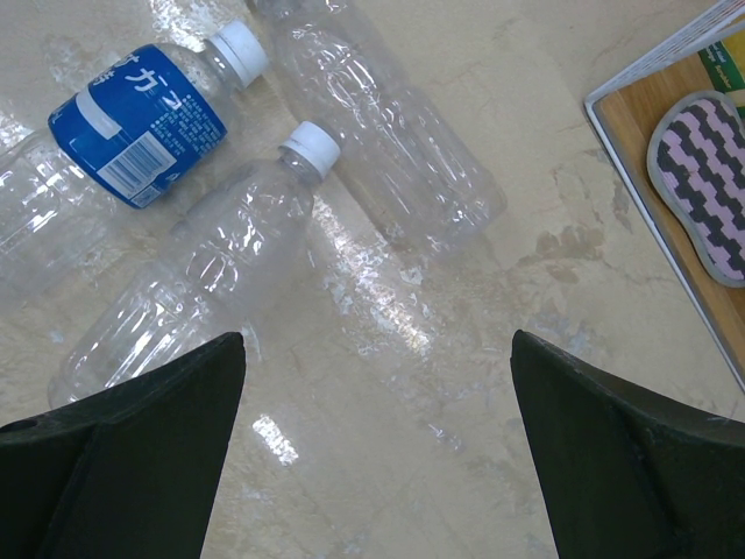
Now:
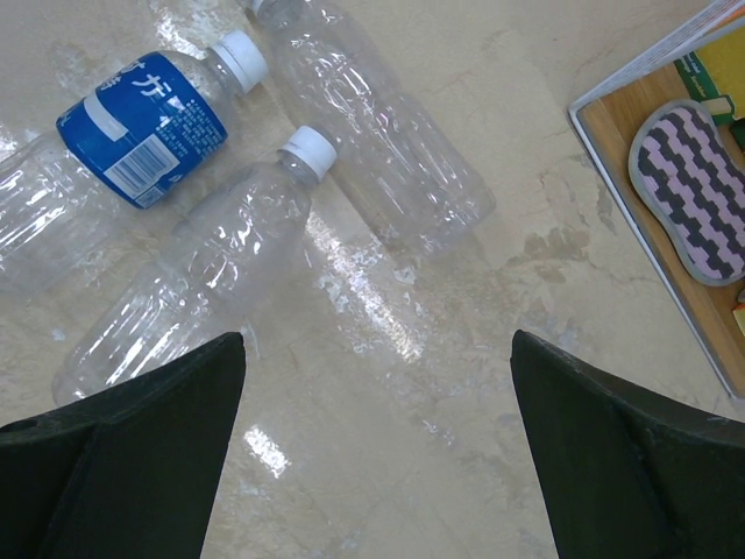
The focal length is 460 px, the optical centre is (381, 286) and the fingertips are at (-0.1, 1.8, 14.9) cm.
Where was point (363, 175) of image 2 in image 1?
[368, 172]
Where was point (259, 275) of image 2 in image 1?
[260, 276]
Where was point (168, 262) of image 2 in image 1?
[165, 264]
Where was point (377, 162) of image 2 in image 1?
[383, 159]
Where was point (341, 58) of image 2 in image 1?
[345, 50]
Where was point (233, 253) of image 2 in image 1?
[232, 254]
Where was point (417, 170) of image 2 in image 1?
[424, 168]
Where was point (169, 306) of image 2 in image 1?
[166, 310]
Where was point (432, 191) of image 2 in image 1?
[440, 190]
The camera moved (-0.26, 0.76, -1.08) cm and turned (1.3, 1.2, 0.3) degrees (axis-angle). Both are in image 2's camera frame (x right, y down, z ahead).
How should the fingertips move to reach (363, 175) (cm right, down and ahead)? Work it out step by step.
In image 1: (368, 172)
Lens distortion: small
Corrected for the turn = (368, 172) rotated by (-1.3, -1.2, -0.3) degrees = (358, 183)
Parallax in y = 183 − 175 = 8 px, too small to triangulate
Estimated depth ≈ 29.3 cm
Right of the camera = (x − centre x) × depth ÷ focal length = (363 − 381) × 29.3 ÷ 460 = -1.1 cm
Down from the camera = (y − centre y) × depth ÷ focal length = (175 − 286) × 29.3 ÷ 460 = -7.1 cm
Offset = (right, down, depth) − fingertips = (-1.1, -7.1, 29.3) − (-0.1, 1.8, 14.9) = (-1.0, -8.9, 14.4) cm
Between the fingers? no
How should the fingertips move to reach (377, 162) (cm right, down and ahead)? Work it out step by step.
In image 1: (383, 159)
Lens distortion: small
Corrected for the turn = (383, 159) rotated by (-1.3, -1.2, -0.3) degrees = (373, 170)
Parallax in y = 170 − 162 = 8 px, too small to triangulate
Estimated depth ≈ 28.0 cm
Right of the camera = (x − centre x) × depth ÷ focal length = (377 − 381) × 28.0 ÷ 460 = -0.2 cm
Down from the camera = (y − centre y) × depth ÷ focal length = (162 − 286) × 28.0 ÷ 460 = -7.5 cm
Offset = (right, down, depth) − fingertips = (-0.2, -7.5, 28.0) − (-0.1, 1.8, 14.9) = (-0.1, -9.3, 13.1) cm
Between the fingers? no
